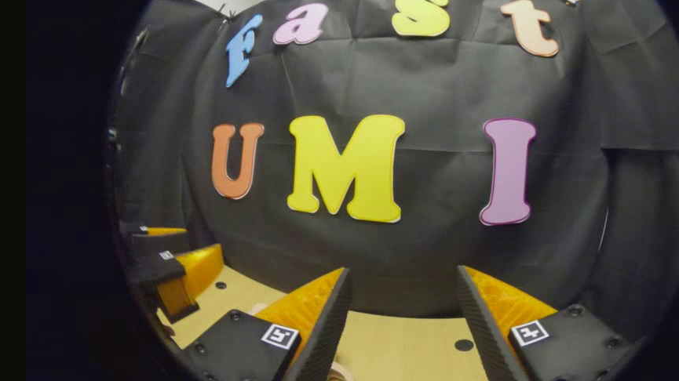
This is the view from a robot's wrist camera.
In camera coordinates, the point at (x=314, y=145) has a depth of 75.3 centimeters.
Judging by eye, the point at (x=596, y=118) is 47.0 centimeters from the camera.
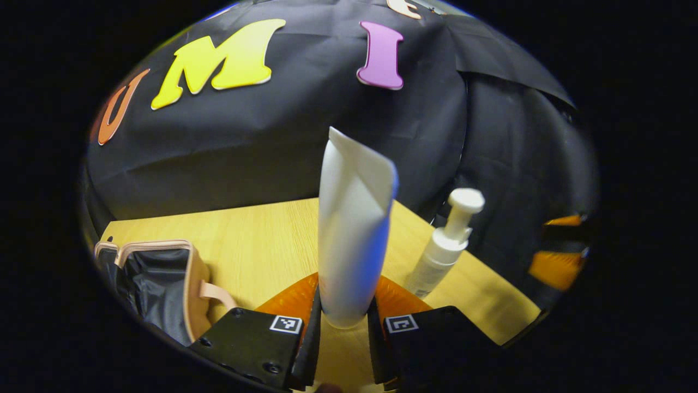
In camera coordinates, the point at (x=228, y=90) has a depth of 23.2 centimeters.
Judging by eye, the point at (x=396, y=129) is 45.4 centimeters from the camera.
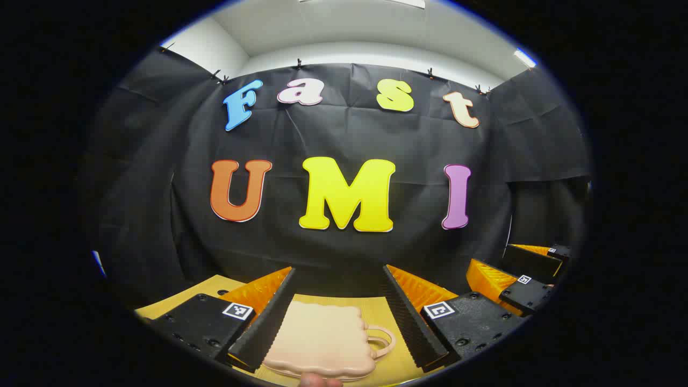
In camera coordinates, the point at (x=441, y=145) has a depth of 62.2 centimeters.
Judging by eye, the point at (x=203, y=250) is 54.8 centimeters from the camera.
